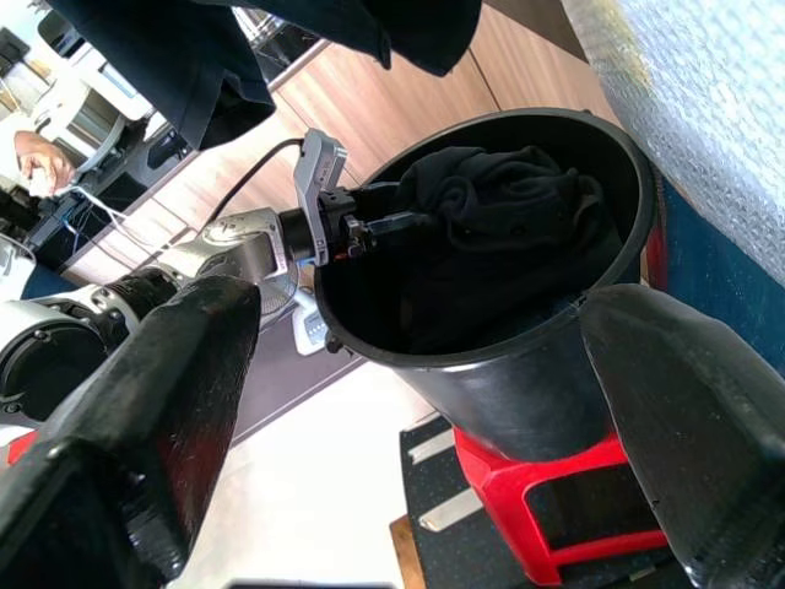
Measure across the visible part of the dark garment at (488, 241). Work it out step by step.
Physical size ≈ 19.8 cm
Endpoints: (392, 265), (607, 213)
Apparent size = sqrt((607 - 392)^2 + (265 - 213)^2) = 221 px
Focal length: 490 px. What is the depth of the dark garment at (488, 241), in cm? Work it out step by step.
Distance = focal length * physical size / apparent size = 490 * 19.8 / 221 = 43.9 cm
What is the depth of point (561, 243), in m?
0.416
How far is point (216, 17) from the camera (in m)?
0.480
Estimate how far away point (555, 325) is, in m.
0.299
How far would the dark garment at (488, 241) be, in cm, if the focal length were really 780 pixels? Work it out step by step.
Distance = focal length * physical size / apparent size = 780 * 19.8 / 221 = 69.9 cm
